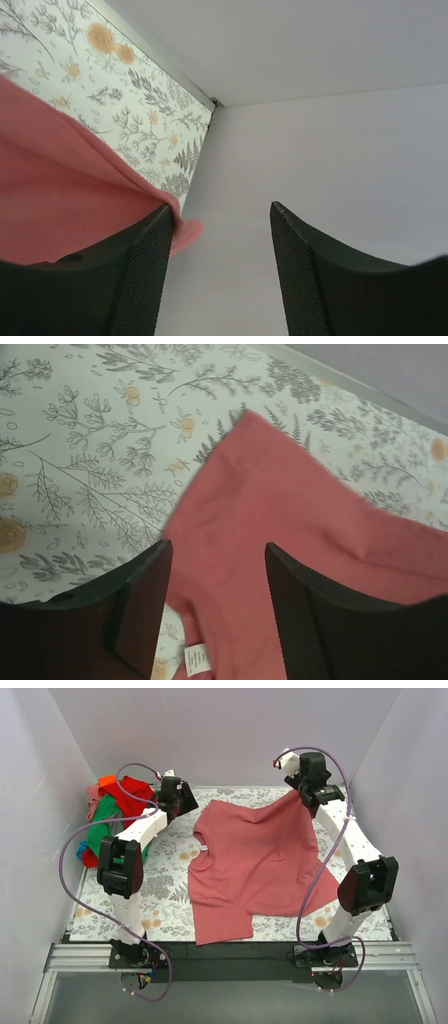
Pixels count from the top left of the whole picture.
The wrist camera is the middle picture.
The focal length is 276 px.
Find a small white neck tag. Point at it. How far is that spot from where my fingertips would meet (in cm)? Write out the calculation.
Where the fingertips would meet: at (216, 547), depth ≈ 14.9 cm
Small white neck tag: at (198, 659), depth ≈ 27.7 cm
Ahead = object depth - fingertip depth = 27.7 - 14.9 = 12.8 cm
Right of the fingertips ≈ -1.9 cm
Down from the fingertips ≈ 12.9 cm
Distance = √(ahead² + right² + down²) = √(12.8² + (-1.9)² + 12.9²) = 18.3 cm
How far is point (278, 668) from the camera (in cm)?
31.0
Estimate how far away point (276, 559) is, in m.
0.12
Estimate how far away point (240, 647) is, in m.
0.29
